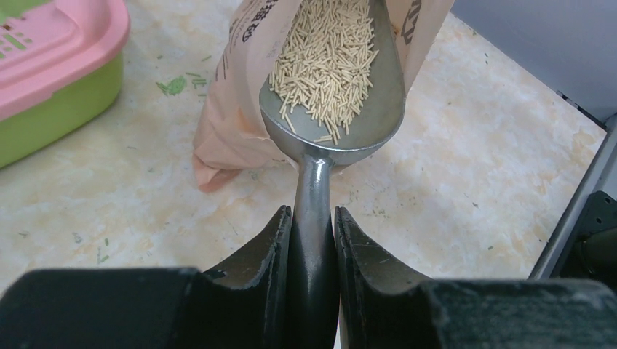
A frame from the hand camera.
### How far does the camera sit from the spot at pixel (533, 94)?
That's 18.4 in.

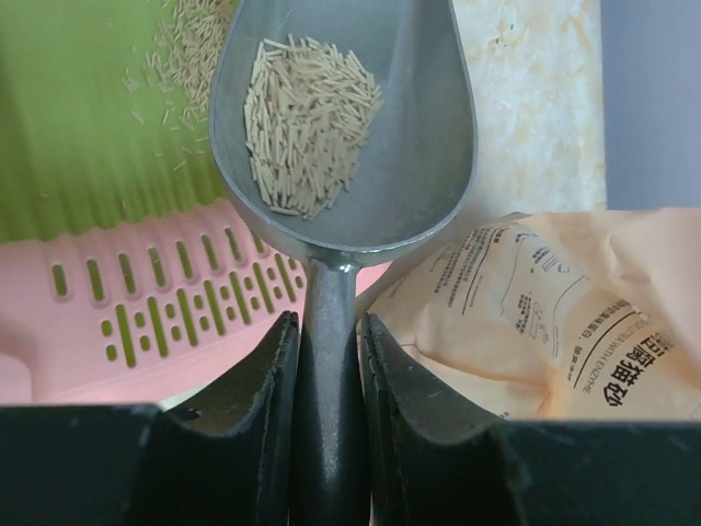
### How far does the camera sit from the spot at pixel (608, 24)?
That's 24.3 in.

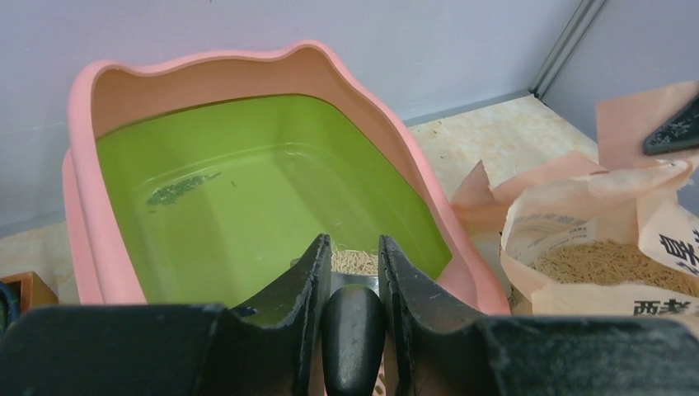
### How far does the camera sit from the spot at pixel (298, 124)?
That's 17.4 in.

